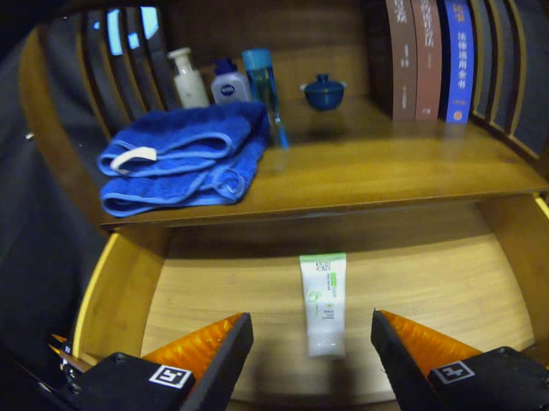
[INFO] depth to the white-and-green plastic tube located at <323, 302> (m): 0.25
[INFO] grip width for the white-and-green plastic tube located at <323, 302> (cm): 4
